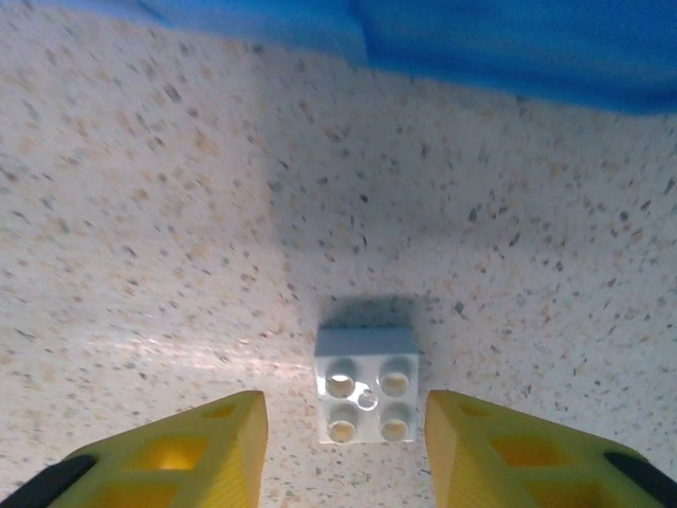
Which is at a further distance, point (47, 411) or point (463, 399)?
point (47, 411)

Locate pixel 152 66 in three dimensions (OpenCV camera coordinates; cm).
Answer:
(-5.4, -5.6, 11.9)

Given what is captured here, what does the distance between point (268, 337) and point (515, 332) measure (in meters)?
0.085

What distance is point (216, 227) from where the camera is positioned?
0.132m

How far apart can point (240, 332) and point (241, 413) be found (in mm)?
66

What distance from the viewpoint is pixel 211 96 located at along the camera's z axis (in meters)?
0.121

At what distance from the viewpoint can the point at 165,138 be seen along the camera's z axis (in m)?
0.125

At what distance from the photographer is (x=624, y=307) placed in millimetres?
139

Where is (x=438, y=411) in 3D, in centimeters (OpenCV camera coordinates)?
(2.0, 3.1, 8.2)

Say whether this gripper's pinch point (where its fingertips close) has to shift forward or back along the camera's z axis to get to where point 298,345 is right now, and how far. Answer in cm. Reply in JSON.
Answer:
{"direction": "forward", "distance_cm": 5.0}

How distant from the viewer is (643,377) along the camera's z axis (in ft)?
0.478

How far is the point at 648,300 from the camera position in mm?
138

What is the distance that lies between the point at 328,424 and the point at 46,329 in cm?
10.3

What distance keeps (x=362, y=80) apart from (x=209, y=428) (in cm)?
9.9

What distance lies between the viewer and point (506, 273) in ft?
0.445

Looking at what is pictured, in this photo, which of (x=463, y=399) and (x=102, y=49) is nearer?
(x=463, y=399)

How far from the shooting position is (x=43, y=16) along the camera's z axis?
0.116 meters

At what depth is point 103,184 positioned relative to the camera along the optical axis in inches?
5.06

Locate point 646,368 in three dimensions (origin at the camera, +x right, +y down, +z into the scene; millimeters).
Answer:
(109, 39, 145)

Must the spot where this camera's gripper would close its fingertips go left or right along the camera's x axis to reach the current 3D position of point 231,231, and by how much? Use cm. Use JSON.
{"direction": "left", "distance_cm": 3.6}

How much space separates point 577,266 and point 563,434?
8.2cm

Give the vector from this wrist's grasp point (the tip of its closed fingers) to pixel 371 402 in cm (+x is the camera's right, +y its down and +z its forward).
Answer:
(0.8, 0.9, 3.3)

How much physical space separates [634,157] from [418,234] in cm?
6.9

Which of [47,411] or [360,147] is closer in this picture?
[360,147]

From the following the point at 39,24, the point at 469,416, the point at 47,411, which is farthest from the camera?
the point at 47,411

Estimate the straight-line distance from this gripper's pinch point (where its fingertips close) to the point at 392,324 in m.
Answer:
0.052

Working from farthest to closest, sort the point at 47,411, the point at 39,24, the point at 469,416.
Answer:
the point at 47,411 → the point at 39,24 → the point at 469,416
